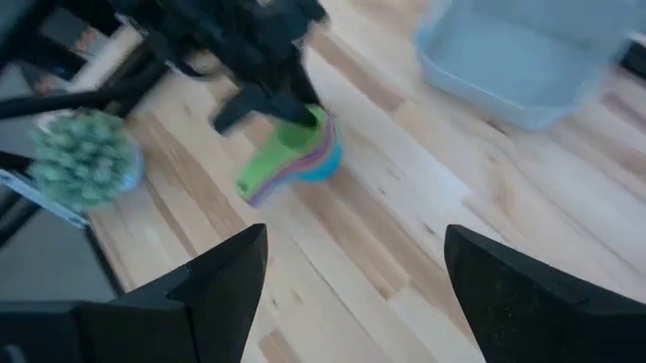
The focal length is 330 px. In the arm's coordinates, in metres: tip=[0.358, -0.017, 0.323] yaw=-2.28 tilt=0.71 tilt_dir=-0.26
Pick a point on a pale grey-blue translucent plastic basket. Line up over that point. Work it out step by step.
Pale grey-blue translucent plastic basket: at (519, 54)
Spot straight below the gripper: (426, 265)
Gap right in the picture: about 0.138 m
Gap up in the picture: about 0.269 m
Picture right, in the arm's axes = (cos(yaw), sin(yaw)) = (cos(-2.28), sin(-2.28)) = (-0.651, -0.759)
Picture up, in the arm's axes = (-sin(yaw), cos(yaw)) = (0.759, -0.651)
Move = gap right * picture right + gap up * picture up = 0.138 * (-0.651, -0.759) + 0.269 * (0.759, -0.651) = (0.114, -0.280) m
New position = tip + move = (0.358, -0.017) + (0.114, -0.280) = (0.472, -0.297) m
Distance to move = sqrt(0.114^2 + (-0.280)^2) = 0.302 m
Lined up before the move (within 0.02 m)? 0.302 >= 0.02, so no
